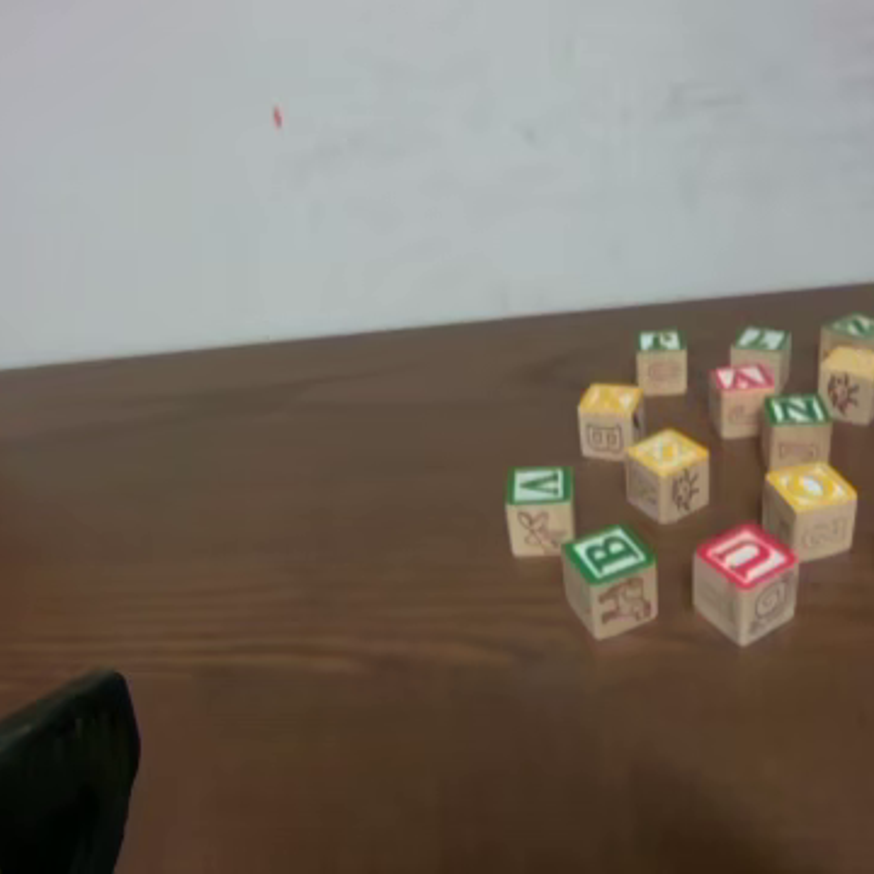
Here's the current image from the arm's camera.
Which is nearer to the fingertips of the gripper, the yellow block at pixel (812,486) or the green-edged cube at pixel (608,559)?
The green-edged cube.

